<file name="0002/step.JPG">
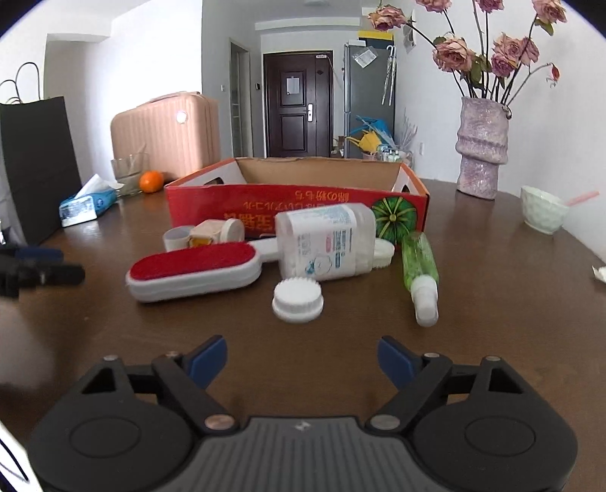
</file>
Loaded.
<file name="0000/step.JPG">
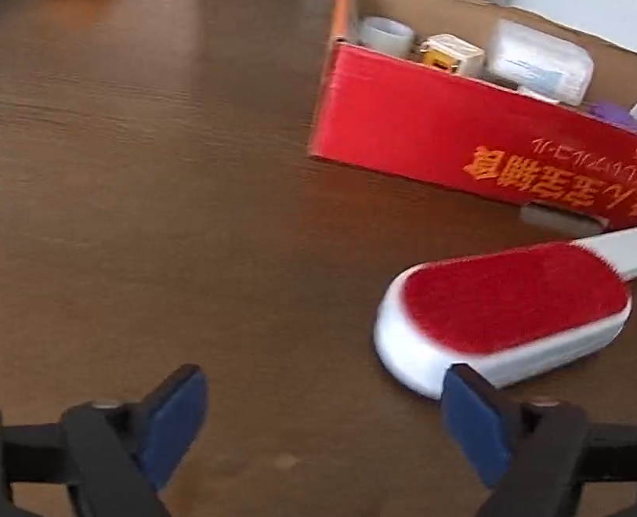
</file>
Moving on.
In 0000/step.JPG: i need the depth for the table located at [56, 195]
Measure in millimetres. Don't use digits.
Two hundred fifty-four millimetres
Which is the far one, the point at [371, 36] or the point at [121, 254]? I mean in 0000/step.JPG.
The point at [371, 36]
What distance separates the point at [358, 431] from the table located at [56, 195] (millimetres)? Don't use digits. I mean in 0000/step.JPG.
One hundred seventy-two millimetres
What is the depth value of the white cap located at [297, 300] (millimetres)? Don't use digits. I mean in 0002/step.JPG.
Two hundred thirteen millimetres
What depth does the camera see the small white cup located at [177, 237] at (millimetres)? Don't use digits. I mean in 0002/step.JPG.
Three hundred sixteen millimetres
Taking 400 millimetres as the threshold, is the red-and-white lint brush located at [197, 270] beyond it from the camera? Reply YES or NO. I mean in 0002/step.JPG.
NO
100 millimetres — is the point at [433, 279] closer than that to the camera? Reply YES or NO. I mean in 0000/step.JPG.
NO
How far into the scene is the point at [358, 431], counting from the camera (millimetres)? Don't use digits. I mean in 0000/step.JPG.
One hundred ninety-nine millimetres
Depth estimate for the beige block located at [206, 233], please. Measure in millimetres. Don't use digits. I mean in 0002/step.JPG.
Two hundred eighty-six millimetres
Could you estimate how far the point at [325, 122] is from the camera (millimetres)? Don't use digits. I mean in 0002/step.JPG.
Four thousand two hundred forty-eight millimetres
